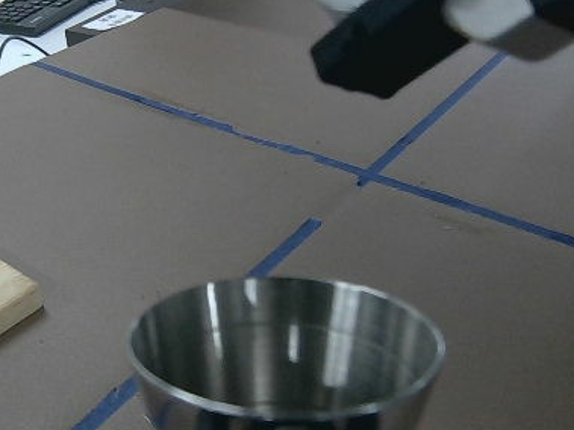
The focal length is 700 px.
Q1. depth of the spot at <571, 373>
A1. 14.8 in

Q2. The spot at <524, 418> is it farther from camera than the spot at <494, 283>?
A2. No

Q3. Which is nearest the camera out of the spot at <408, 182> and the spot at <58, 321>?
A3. The spot at <58, 321>

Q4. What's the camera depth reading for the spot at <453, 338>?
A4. 15.6 in

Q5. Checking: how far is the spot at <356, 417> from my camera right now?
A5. 3.6 in

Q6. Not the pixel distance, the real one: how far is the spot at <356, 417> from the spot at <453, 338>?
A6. 12.5 in

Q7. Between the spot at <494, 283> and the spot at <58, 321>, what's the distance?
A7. 10.2 in

